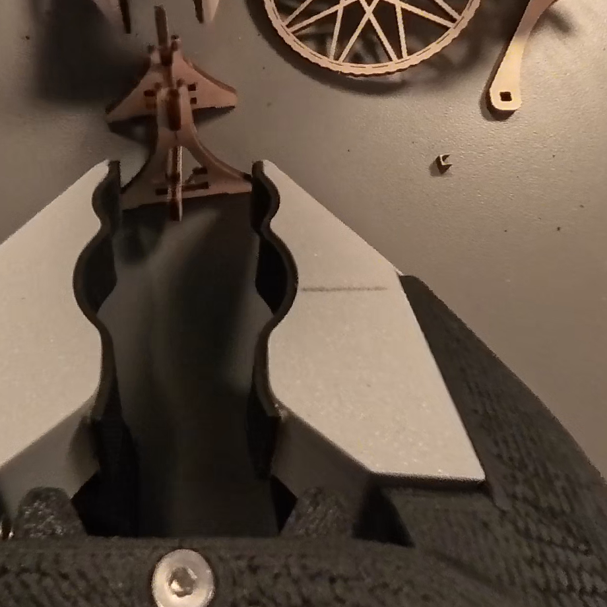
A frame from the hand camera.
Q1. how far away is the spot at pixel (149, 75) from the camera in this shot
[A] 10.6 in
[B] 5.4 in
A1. [B]

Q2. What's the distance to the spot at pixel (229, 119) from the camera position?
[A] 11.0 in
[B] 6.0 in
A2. [B]

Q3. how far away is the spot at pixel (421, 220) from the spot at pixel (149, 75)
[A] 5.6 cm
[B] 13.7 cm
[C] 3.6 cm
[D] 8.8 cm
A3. [D]

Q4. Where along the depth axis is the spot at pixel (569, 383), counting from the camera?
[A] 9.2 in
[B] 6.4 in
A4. [B]

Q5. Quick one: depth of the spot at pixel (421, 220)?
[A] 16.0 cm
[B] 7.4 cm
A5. [A]

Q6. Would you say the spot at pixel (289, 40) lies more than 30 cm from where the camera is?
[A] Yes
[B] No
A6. [B]

